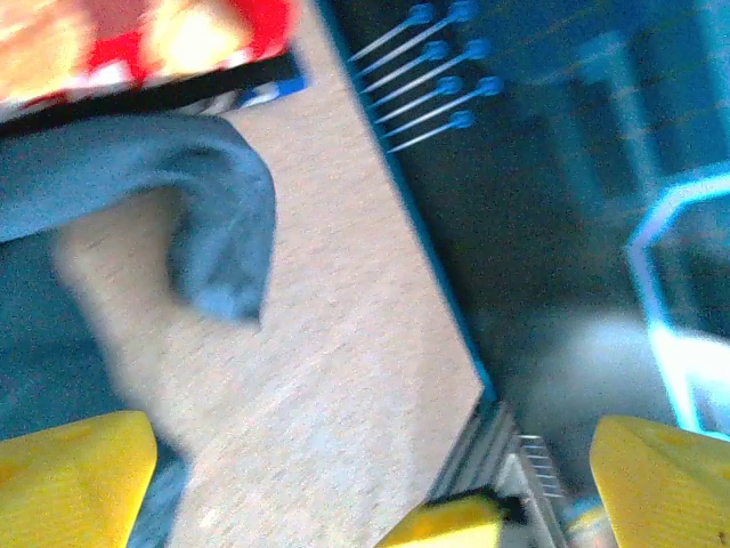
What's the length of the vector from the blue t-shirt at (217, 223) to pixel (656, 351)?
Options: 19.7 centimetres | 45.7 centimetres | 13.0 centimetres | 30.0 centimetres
45.7 centimetres
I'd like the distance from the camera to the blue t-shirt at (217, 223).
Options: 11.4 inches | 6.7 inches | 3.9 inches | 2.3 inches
11.4 inches
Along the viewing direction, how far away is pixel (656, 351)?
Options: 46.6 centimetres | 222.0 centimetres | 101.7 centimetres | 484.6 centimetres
46.6 centimetres
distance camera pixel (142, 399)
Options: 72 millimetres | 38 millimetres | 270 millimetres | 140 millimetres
270 millimetres
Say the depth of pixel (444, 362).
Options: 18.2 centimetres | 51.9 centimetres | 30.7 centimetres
51.9 centimetres
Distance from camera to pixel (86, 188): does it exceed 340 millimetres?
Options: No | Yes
No
